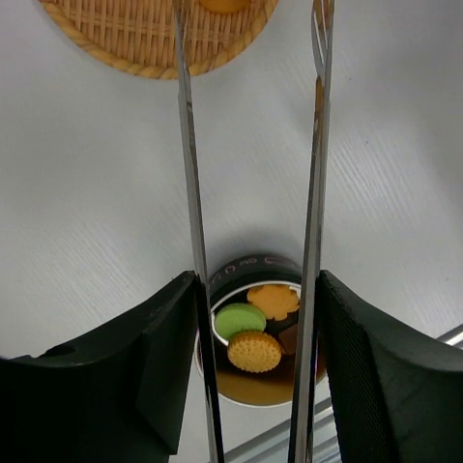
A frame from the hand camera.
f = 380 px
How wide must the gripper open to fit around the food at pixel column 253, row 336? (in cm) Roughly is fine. Around 5 centimeters, I'd say.
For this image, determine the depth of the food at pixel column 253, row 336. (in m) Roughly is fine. Its depth is about 0.32 meters.
